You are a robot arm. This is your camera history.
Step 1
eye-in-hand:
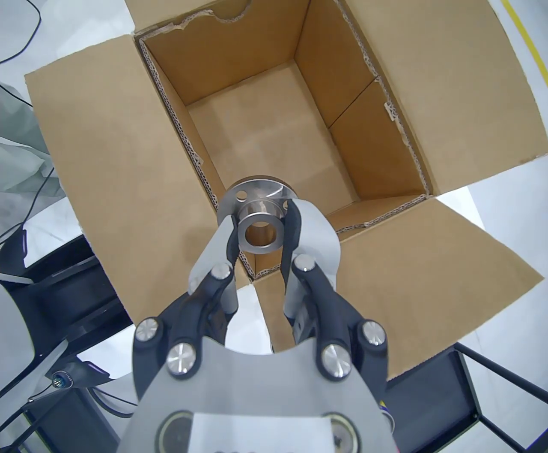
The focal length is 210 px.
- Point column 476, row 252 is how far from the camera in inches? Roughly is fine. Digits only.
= 7
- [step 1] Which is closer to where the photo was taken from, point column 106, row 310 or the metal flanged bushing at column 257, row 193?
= metal flanged bushing at column 257, row 193
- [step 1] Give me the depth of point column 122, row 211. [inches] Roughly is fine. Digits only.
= 8
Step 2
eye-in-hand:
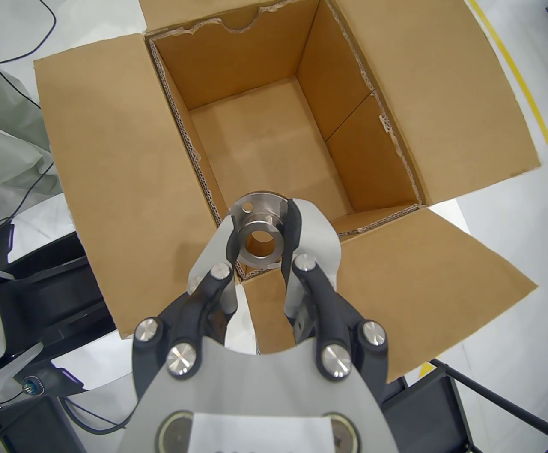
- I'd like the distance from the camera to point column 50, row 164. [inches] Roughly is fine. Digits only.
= 27
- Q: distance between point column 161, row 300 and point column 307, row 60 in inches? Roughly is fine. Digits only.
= 16
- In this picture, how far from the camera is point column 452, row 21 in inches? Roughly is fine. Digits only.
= 7
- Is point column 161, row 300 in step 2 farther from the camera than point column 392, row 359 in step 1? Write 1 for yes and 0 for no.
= 1
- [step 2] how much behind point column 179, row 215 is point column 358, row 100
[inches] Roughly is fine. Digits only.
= 2
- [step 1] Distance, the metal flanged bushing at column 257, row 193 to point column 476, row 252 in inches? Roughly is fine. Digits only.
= 8
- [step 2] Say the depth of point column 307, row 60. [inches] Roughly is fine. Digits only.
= 13
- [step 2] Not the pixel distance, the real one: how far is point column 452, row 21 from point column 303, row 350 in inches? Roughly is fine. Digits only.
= 14
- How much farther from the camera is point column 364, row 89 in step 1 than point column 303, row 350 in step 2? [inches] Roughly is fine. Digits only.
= 7
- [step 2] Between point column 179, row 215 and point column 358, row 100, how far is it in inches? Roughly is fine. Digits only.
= 11
